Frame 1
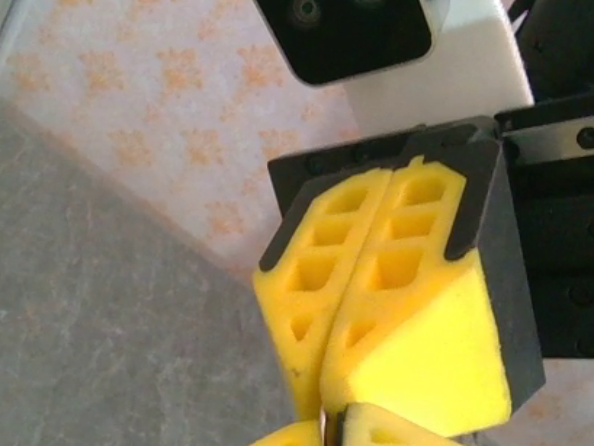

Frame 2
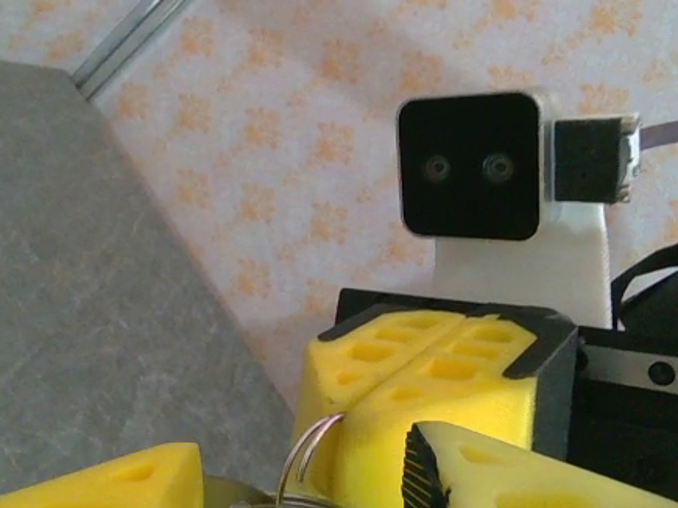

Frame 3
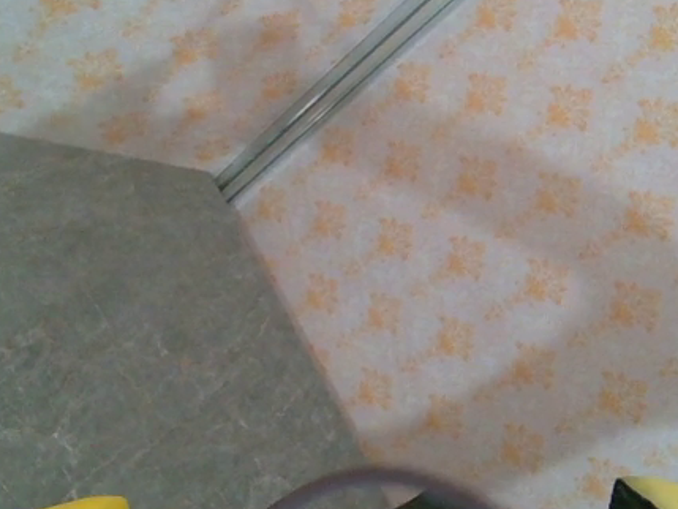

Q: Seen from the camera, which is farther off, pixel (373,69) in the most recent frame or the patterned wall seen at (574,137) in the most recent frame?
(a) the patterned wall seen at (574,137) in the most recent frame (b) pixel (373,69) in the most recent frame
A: (b) pixel (373,69) in the most recent frame
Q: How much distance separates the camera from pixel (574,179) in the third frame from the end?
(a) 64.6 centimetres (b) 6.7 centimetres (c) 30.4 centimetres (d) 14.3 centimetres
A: (d) 14.3 centimetres
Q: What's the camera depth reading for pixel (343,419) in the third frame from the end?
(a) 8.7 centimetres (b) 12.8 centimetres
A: (a) 8.7 centimetres
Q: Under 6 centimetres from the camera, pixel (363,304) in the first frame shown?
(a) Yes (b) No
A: (b) No
